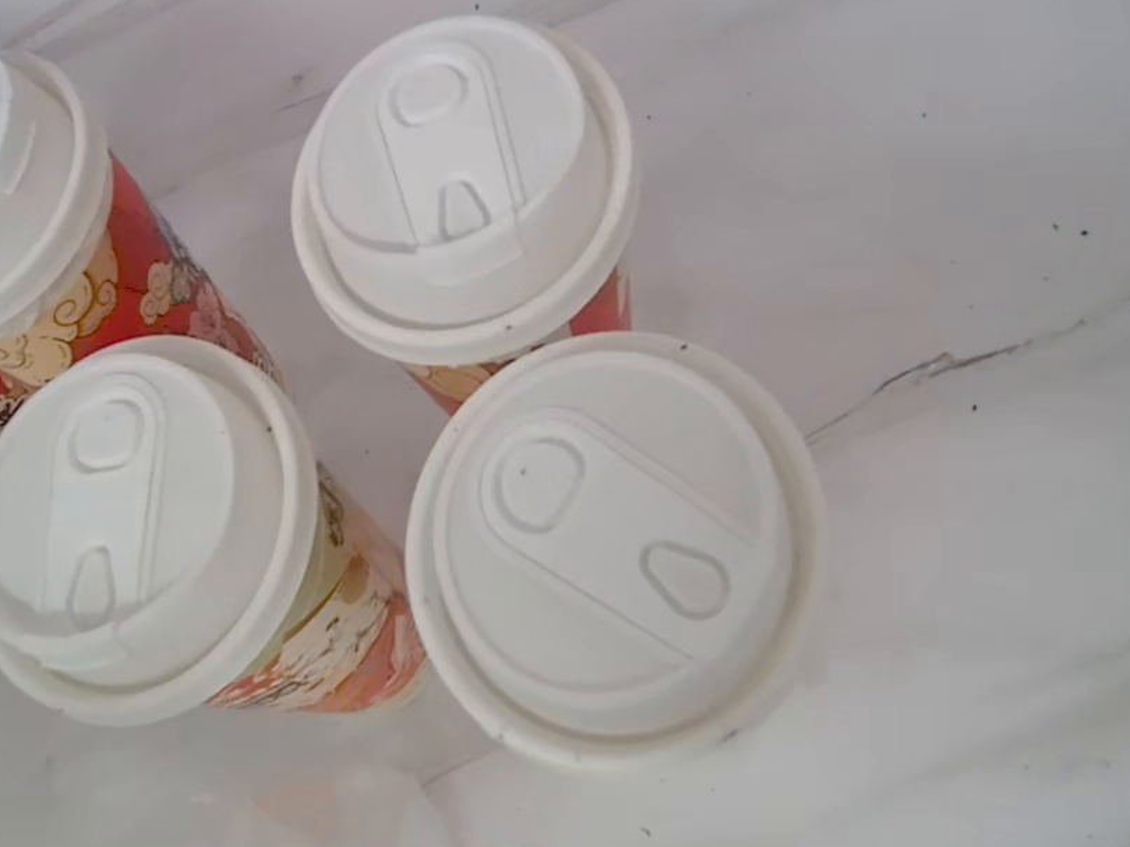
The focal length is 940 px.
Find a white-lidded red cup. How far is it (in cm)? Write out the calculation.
Location: (468, 170)
Edge pixels: (307, 278), (630, 126)
Size in the image = √((630 − 307)² + (278 − 126)²) = 357 px
Actual size ≈ 8.6 cm
Depth = focal length × actual size ÷ size in the image = 940 × 8.6 ÷ 357 = 22.6 cm
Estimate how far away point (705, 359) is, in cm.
19.0
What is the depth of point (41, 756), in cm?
39.8
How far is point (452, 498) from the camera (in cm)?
20.2
